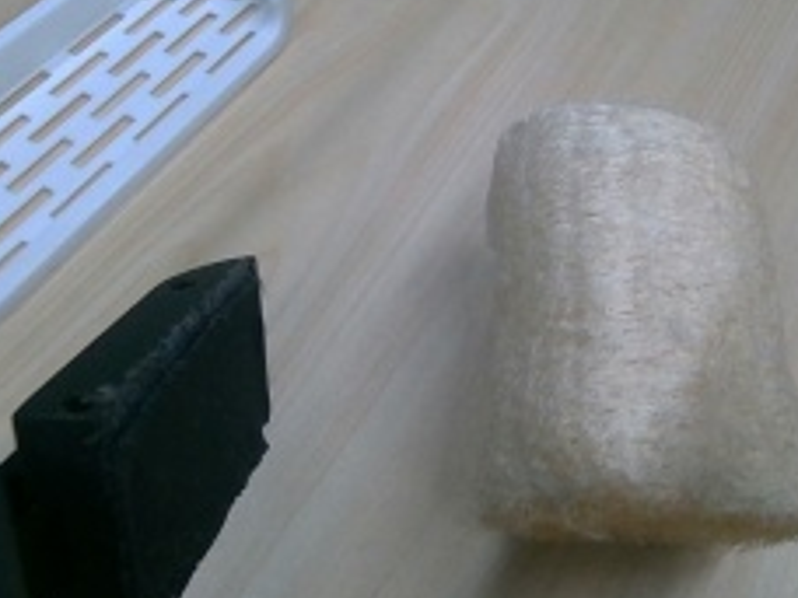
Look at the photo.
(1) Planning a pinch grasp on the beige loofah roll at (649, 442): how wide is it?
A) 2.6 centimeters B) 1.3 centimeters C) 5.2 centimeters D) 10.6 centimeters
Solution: C)
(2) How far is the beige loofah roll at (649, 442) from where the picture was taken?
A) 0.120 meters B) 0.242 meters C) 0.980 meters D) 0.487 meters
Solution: A)
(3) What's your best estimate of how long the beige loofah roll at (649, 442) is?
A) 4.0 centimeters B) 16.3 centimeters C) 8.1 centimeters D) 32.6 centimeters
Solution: C)
